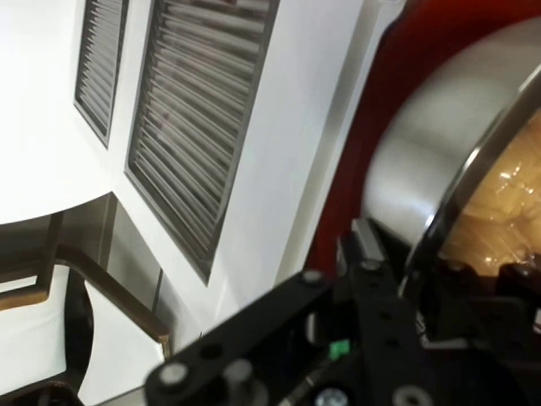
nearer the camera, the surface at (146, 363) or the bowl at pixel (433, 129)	the bowl at pixel (433, 129)
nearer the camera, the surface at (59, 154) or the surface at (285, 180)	the surface at (285, 180)
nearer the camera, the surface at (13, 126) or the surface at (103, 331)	the surface at (13, 126)
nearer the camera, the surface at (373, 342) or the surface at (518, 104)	the surface at (373, 342)
